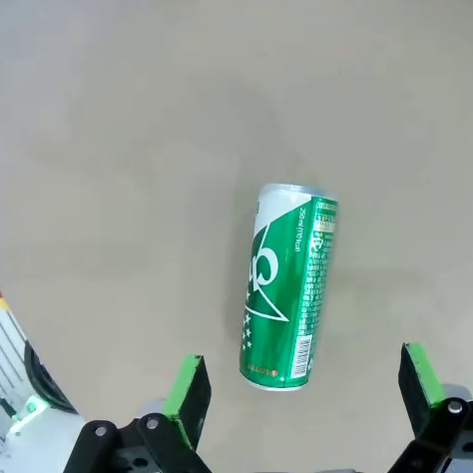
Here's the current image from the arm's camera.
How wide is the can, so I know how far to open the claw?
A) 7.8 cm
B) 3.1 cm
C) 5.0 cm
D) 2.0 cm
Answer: C
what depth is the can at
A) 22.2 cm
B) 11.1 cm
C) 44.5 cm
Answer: A
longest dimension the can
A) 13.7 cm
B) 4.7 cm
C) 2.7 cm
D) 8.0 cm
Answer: A
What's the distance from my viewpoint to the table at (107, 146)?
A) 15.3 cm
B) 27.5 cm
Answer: B
